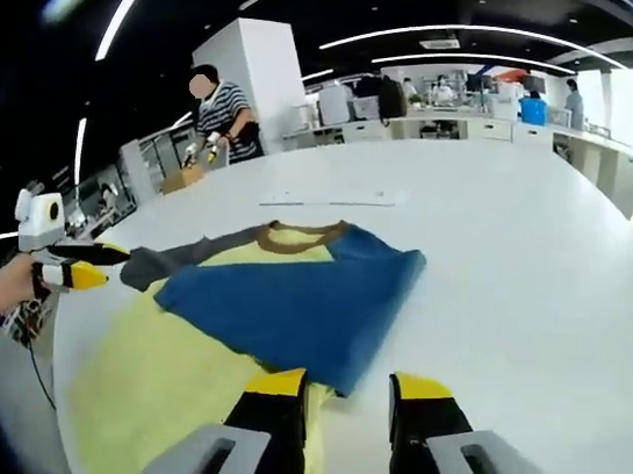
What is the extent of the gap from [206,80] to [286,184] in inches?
58.42

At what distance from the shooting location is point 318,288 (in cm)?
21.8

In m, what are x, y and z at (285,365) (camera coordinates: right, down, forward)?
(-0.024, 0.089, 0.155)

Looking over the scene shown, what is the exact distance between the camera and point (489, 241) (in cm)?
21.9

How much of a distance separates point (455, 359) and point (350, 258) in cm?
15.1

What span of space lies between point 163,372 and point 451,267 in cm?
28.9

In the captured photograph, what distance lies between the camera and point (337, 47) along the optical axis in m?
4.264

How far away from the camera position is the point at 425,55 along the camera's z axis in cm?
406.5

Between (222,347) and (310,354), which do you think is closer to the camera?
(310,354)

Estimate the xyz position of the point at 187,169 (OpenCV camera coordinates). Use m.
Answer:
(-0.748, -0.399, 1.245)

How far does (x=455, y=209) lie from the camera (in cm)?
29.8

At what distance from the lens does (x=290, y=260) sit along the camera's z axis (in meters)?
0.281

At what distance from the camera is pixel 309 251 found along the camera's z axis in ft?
0.940

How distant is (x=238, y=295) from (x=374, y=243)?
15.7 centimetres

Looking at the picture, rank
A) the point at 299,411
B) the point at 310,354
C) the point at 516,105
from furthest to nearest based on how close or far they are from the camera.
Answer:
1. the point at 516,105
2. the point at 310,354
3. the point at 299,411

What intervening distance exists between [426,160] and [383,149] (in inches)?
8.58

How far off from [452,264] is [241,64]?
3.211 m

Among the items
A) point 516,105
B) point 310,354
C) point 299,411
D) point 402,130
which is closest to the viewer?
point 299,411

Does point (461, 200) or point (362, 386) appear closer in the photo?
point (362, 386)

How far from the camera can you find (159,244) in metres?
0.496

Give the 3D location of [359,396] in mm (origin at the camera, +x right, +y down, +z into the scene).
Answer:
(23, 95, 122)

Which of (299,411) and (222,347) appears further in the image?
(222,347)

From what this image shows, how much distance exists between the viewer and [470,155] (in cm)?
52.9
